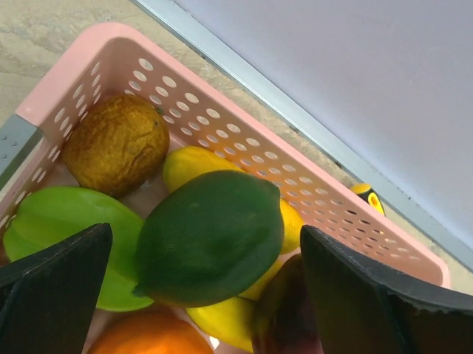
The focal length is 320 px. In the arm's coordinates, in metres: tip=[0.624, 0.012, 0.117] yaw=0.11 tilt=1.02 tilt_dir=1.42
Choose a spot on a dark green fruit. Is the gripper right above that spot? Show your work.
Dark green fruit: pixel (213, 221)
Where the gripper would land: (204, 231)
Gap right in the image: about 0.004 m
Gap up in the image: about 0.005 m
Image right, in the arm's axes = (cos(yaw), sin(yaw)) = (cos(0.11), sin(0.11)) = (0.994, 0.110)
Image up, in the arm's axes = (-sin(yaw), cos(yaw)) = (-0.110, 0.994)
Move = gap right * image right + gap up * image up = 0.004 * (0.994, 0.110) + 0.005 * (-0.110, 0.994) = (0.003, 0.005) m
New position = tip + move = (0.624, 0.012) + (0.003, 0.005) = (0.627, 0.017) m
Distance to move = sqrt(0.003^2 + 0.005^2) = 0.006 m
Lined up (within 0.02 m)? 0.006 < 0.02, so yes
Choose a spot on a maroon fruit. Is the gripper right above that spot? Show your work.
Maroon fruit: pixel (280, 310)
Where the gripper would land: (204, 231)
Gap right in the image: about 0.053 m
Gap up in the image: about -0.046 m
Image right, in the arm's axes = (cos(yaw), sin(yaw)) = (cos(0.11), sin(0.11)) = (0.994, 0.110)
Image up, in the arm's axes = (-sin(yaw), cos(yaw)) = (-0.110, 0.994)
Move = gap right * image right + gap up * image up = 0.053 * (0.994, 0.110) + (-0.046) * (-0.110, 0.994) = (0.058, -0.040) m
New position = tip + move = (0.624, 0.012) + (0.058, -0.040) = (0.682, -0.028) m
Distance to move = sqrt(0.058^2 + (-0.040)^2) = 0.070 m
Lined up (within 0.02 m)? 0.070 >= 0.02, so no
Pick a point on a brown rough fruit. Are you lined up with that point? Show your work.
Brown rough fruit: pixel (117, 144)
Where the gripper would land: (204, 231)
Gap right in the image: about -0.036 m
Gap up in the image: about 0.048 m
Image right, in the arm's axes = (cos(yaw), sin(yaw)) = (cos(0.11), sin(0.11)) = (0.994, 0.110)
Image up, in the arm's axes = (-sin(yaw), cos(yaw)) = (-0.110, 0.994)
Move = gap right * image right + gap up * image up = -0.036 * (0.994, 0.110) + 0.048 * (-0.110, 0.994) = (-0.041, 0.044) m
New position = tip + move = (0.624, 0.012) + (-0.041, 0.044) = (0.583, 0.056) m
Distance to move = sqrt((-0.041)^2 + 0.044^2) = 0.060 m
Lined up (within 0.02 m)? 0.060 >= 0.02, so no
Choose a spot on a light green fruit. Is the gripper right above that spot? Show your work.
Light green fruit: pixel (66, 221)
Where the gripper would land: (204, 231)
Gap right in the image: about -0.061 m
Gap up in the image: about 0.004 m
Image right, in the arm's axes = (cos(yaw), sin(yaw)) = (cos(0.11), sin(0.11)) = (0.994, 0.110)
Image up, in the arm's axes = (-sin(yaw), cos(yaw)) = (-0.110, 0.994)
Move = gap right * image right + gap up * image up = -0.061 * (0.994, 0.110) + 0.004 * (-0.110, 0.994) = (-0.061, -0.003) m
New position = tip + move = (0.624, 0.012) + (-0.061, -0.003) = (0.563, 0.009) m
Distance to move = sqrt((-0.061)^2 + (-0.003)^2) = 0.061 m
Lined up (within 0.02 m)? 0.061 >= 0.02, so no
